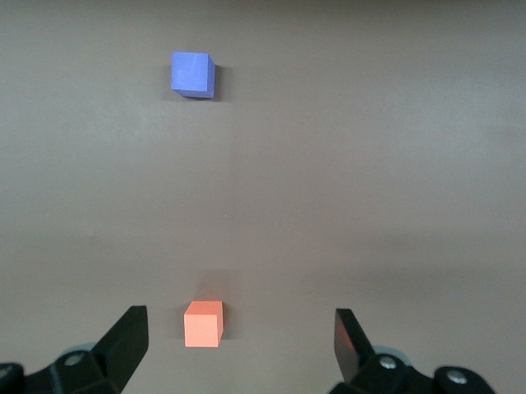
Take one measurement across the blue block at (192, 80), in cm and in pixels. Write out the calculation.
Physical size ≈ 7.0 cm
Edges: (192, 96), (194, 52)
Apparent size = sqrt((194 - 192)^2 + (96 - 52)^2) = 44 px
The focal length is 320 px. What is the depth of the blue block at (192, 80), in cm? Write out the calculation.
Distance = focal length * physical size / apparent size = 320 * 7.0 / 44 = 50.9 cm
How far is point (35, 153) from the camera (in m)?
0.60
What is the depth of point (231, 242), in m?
0.61
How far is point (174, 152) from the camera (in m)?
0.59
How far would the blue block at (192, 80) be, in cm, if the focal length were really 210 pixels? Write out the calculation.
Distance = focal length * physical size / apparent size = 210 * 7.0 / 44 = 33.4 cm
